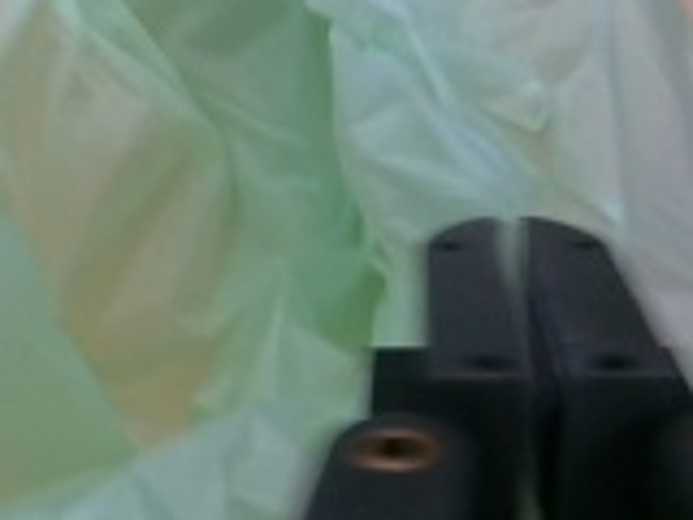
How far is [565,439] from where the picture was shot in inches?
3.05

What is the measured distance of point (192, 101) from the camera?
0.671 feet

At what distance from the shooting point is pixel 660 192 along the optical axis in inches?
6.10

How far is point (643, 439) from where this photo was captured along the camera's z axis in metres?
0.076

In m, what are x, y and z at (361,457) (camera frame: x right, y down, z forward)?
(0.001, 0.015, 0.072)

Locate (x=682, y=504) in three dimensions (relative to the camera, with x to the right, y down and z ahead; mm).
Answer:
(24, 17, 65)

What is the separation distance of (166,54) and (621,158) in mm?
100

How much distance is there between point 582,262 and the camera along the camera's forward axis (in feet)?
0.320

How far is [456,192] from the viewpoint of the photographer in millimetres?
143

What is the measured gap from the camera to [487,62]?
0.529ft

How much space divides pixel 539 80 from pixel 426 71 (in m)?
0.020

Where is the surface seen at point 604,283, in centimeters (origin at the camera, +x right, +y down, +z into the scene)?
(2.6, 0.2, 9.3)

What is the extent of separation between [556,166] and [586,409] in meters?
0.081

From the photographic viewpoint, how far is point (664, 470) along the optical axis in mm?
68

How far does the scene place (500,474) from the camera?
0.079 m
